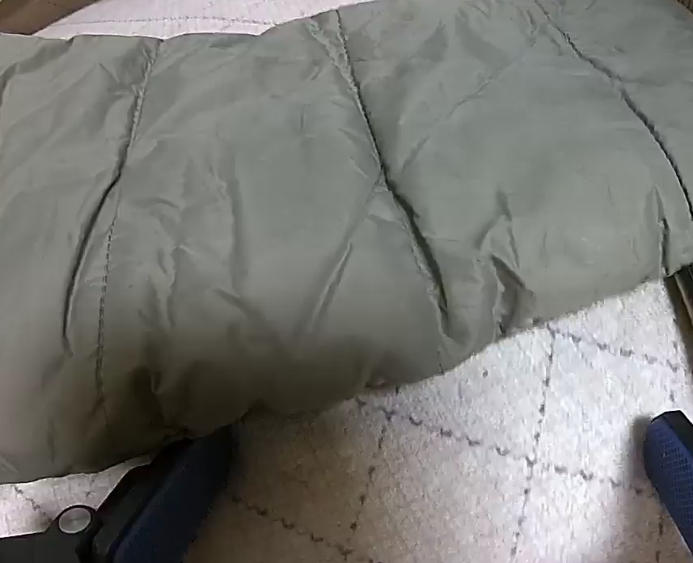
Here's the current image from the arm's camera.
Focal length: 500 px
Query: Which is at less depth: the spot at pixel (401, 82) or the spot at pixel (53, 197)?
Result: spot at pixel (53, 197)
Query: What depth would a depth sensor at the camera report for the spot at pixel (82, 419) (inches)? Digits only.
Result: 3.5
Query: If I'm looking through this camera, how far away is the spot at pixel (666, 350) (inches)? Digits only.
Result: 4.0
Query: Looking at this photo, what's the depth of the spot at pixel (635, 244) (inches)? Digits only.
Result: 3.9
